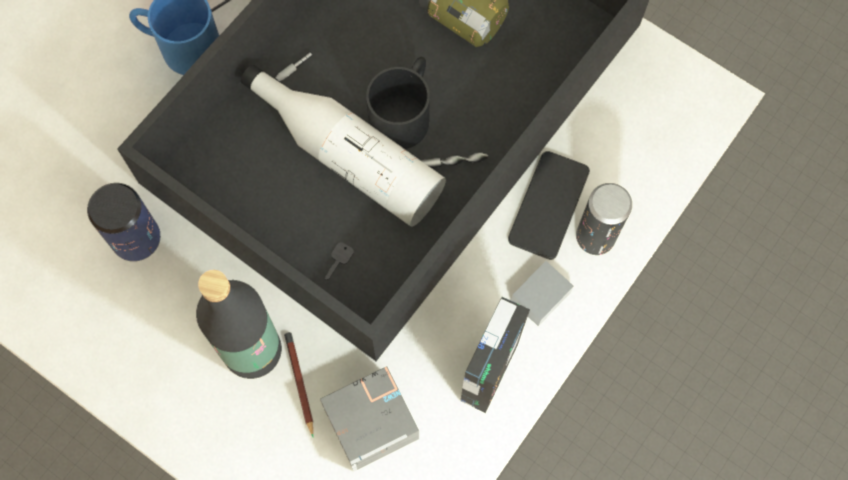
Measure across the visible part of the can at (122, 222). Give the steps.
Real size ≈ 6.3 cm
Endpoints: (102, 236), (146, 207)
Size in pixels = √((146 − 102)² + (236 − 207)²) = 53 px
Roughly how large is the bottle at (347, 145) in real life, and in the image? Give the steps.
Real size ≈ 30.8 cm
Endpoints: (244, 72), (432, 205)
Size in pixels = √((432 − 244)² + (205 − 72)²) = 230 px
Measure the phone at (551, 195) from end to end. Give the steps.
Real size ≈ 14.0 cm
Endpoints: (530, 252), (566, 158)
Size in pixels = √((566 − 530)² + (252 − 158)²) = 101 px
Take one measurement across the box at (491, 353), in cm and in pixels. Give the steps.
Real size ≈ 4.0 cm
Endpoints: (477, 346), (509, 362)
Size in pixels = √((509 − 477)² + (362 − 346)²) = 36 px
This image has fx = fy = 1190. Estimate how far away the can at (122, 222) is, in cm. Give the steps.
Depth = focal length × real size / size in pixels = 1190 × 6.3 / 53 = 141.5 cm
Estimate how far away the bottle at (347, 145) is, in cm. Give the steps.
Depth = focal length × real size / size in pixels = 1190 × 30.8 / 230 = 159.4 cm
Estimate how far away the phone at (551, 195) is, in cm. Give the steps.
Depth = focal length × real size / size in pixels = 1190 × 14.0 / 101 = 165.0 cm
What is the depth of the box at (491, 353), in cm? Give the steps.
Depth = focal length × real size / size in pixels = 1190 × 4.0 / 36 = 132.2 cm
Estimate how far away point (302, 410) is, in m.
1.483
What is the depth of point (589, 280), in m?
1.543
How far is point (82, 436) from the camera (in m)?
2.123
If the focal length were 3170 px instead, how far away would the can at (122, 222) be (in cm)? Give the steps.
Depth = focal length × real size / size in pixels = 3170 × 6.3 / 53 = 376.8 cm
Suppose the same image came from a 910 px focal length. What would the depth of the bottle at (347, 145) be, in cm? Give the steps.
Depth = focal length × real size / size in pixels = 910 × 30.8 / 230 = 121.9 cm
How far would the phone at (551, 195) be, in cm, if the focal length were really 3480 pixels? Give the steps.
Depth = focal length × real size / size in pixels = 3480 × 14.0 / 101 = 482.4 cm
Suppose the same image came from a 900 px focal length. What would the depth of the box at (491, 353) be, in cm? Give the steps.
Depth = focal length × real size / size in pixels = 900 × 4.0 / 36 = 100.0 cm
